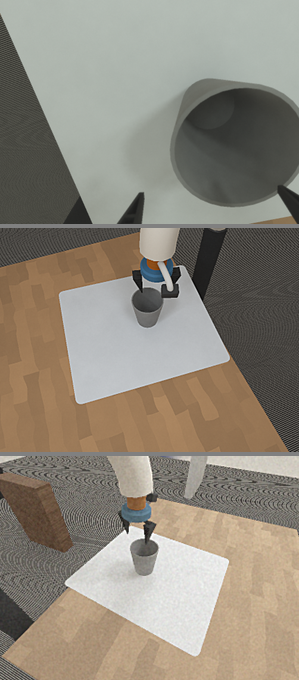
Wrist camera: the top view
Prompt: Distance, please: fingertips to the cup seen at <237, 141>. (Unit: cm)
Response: 9.5 cm

